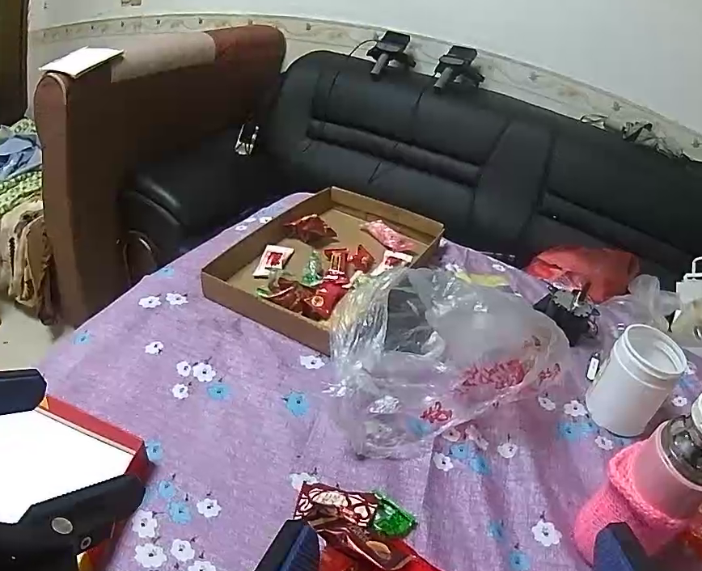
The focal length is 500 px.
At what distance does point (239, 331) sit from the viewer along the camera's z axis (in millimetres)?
552

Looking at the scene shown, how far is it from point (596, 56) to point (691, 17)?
374 millimetres

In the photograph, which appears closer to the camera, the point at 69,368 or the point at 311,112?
the point at 69,368

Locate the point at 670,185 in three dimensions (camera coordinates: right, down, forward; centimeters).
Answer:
(93.1, -35.4, 126.9)

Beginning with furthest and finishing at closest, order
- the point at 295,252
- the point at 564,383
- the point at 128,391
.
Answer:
the point at 295,252
the point at 564,383
the point at 128,391

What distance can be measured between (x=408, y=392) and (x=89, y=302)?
4.705 ft

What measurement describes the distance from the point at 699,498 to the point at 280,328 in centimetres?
44.5

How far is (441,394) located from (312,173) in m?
1.294

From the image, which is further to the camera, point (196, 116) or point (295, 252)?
point (196, 116)

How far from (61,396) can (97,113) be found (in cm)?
108.5

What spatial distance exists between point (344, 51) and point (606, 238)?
3.867ft

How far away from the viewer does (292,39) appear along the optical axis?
185.1 centimetres

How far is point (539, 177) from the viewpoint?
1403 millimetres

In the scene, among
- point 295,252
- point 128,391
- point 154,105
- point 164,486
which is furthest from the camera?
point 154,105

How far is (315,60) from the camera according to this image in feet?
5.489

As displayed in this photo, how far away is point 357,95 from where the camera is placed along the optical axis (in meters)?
1.570

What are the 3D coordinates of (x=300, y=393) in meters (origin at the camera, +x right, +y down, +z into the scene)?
(-0.051, 0.105, 0.486)

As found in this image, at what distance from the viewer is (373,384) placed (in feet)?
1.439

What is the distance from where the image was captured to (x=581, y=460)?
1.442 ft

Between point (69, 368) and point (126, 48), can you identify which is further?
point (126, 48)

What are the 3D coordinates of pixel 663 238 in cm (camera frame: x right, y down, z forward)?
(91.5, -18.3, 128.5)

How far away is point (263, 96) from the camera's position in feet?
5.780

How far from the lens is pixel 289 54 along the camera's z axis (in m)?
1.884
